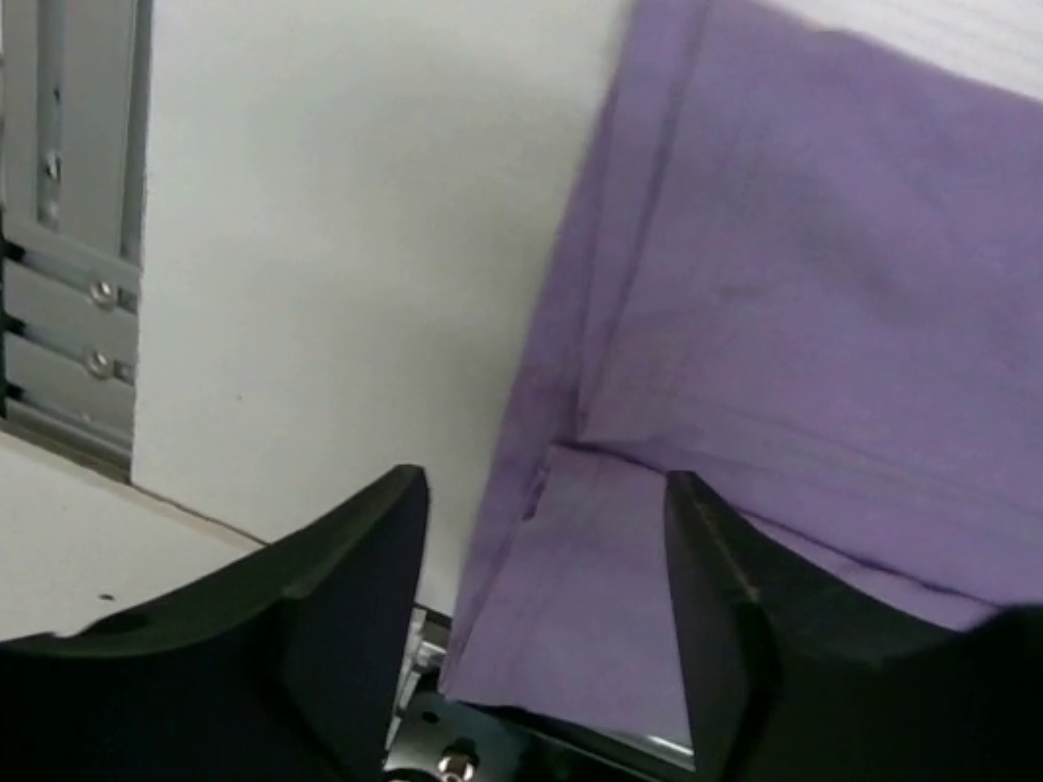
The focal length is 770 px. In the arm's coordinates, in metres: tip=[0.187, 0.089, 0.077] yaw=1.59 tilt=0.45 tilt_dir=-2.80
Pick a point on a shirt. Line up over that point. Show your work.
Shirt: pixel (898, 314)
Spot straight below the gripper: (593, 341)
Error right in the image ≈ 0.079 m
Error up in the image ≈ 0.012 m
Image right, in the arm's axes = (cos(yaw), sin(yaw)) = (cos(1.59), sin(1.59)) = (-0.019, 1.000)
Image up, in the arm's axes = (-sin(yaw), cos(yaw)) = (-1.000, -0.019)
Move = error right · image right + error up · image up = 0.079 · (-0.019, 1.000) + 0.012 · (-1.000, -0.019) = (-0.014, 0.079) m
Target = tip + move = (0.187, 0.089) + (-0.014, 0.079) = (0.173, 0.168) m
Distance to move = √((-0.014)² + 0.079²) = 0.080 m
Lined up to begin with (within 0.02 m)? 0.080 ≥ 0.02, so no
